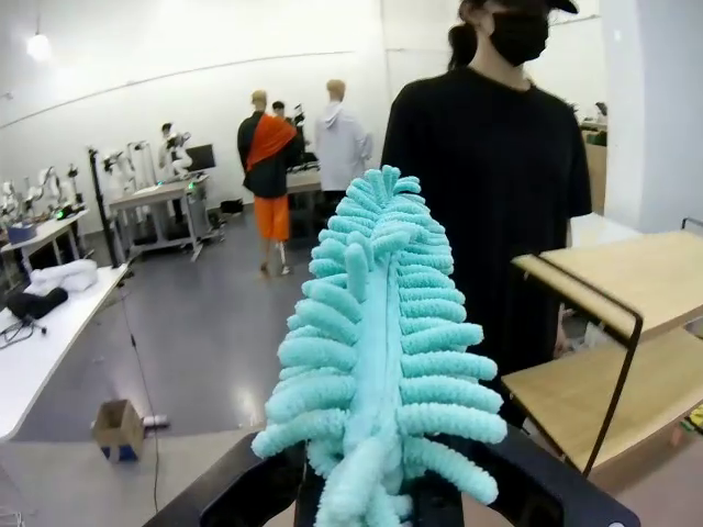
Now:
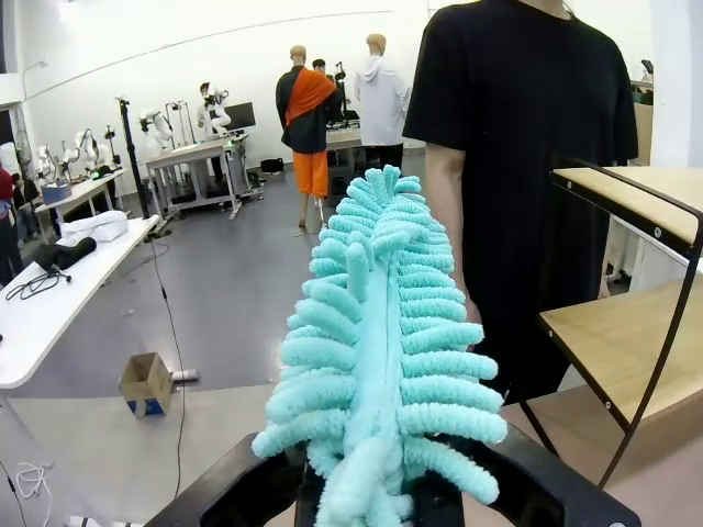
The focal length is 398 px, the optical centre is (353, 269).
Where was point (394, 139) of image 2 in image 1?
hidden
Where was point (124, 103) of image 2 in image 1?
[93, 153]
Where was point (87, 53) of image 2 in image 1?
[52, 87]
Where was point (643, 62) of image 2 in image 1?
[597, 104]
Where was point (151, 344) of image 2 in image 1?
[122, 391]
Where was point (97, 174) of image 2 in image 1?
[61, 213]
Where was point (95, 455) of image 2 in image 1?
[71, 501]
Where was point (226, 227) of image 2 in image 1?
[188, 270]
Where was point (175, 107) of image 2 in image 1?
[137, 147]
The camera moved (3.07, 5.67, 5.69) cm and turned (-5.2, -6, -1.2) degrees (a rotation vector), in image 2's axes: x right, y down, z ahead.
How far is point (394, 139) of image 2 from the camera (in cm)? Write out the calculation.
In image 1: hidden, so can't triangulate
Estimated depth ≈ 313.8 cm
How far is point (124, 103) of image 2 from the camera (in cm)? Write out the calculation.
In image 1: (93, 153)
Lens distortion: too large to triangulate
Estimated depth ≈ 140.5 cm
